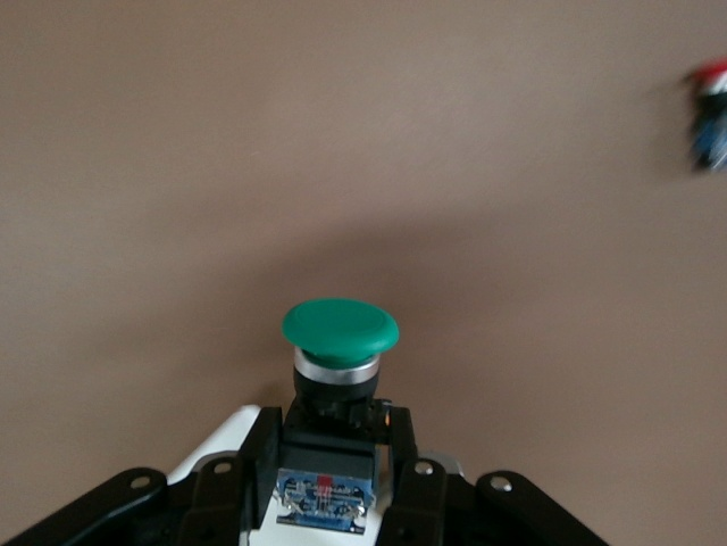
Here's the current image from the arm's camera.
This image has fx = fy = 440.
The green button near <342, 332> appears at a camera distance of 143 millimetres.
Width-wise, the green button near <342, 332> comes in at 38 millimetres.
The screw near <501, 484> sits 107 millimetres from the camera.
